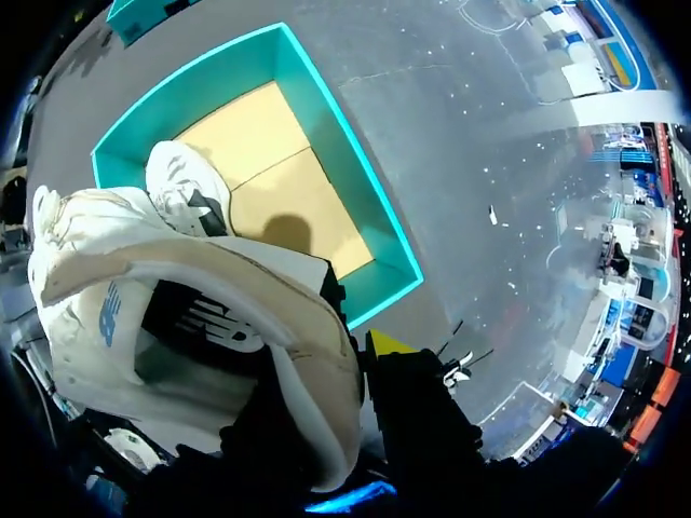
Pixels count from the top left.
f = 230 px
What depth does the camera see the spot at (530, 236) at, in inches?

Approx. 63.4 inches

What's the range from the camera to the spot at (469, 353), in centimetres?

Approx. 158.9 centimetres

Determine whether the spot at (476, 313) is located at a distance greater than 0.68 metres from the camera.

Yep

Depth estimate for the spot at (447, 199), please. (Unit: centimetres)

Approx. 129.5 centimetres

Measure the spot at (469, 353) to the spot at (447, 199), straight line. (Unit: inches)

Approx. 50.6 inches

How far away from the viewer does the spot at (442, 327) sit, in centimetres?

Approx. 46.0 centimetres

